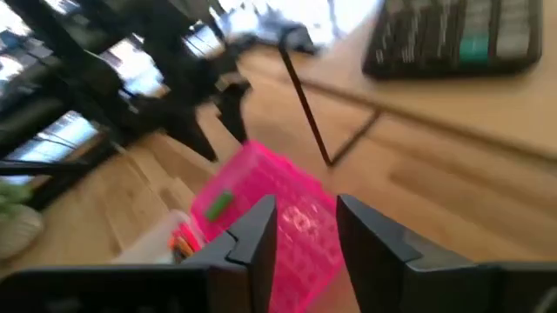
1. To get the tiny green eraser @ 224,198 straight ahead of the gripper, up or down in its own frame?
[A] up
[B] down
B
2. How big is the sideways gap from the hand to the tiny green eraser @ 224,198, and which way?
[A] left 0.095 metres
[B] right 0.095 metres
A
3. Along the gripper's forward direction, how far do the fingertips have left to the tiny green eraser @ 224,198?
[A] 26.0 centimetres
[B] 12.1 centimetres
A
